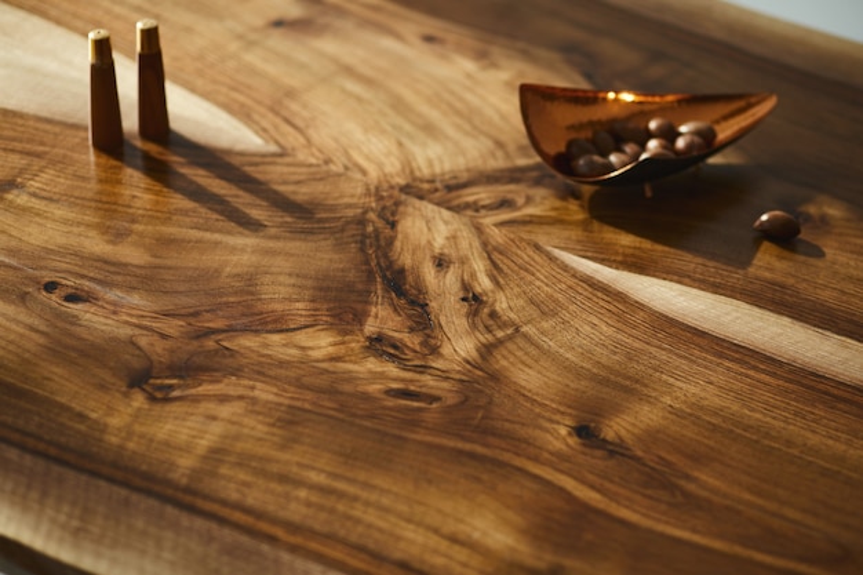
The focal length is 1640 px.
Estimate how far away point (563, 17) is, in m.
1.80
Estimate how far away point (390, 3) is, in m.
1.78
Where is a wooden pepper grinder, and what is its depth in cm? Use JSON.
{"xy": [150, 84], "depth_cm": 147.6}
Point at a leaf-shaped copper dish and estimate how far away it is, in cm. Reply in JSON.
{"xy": [630, 109], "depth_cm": 156.0}
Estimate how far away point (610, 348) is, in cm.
131.5
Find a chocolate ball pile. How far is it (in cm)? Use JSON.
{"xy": [636, 145], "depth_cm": 150.9}
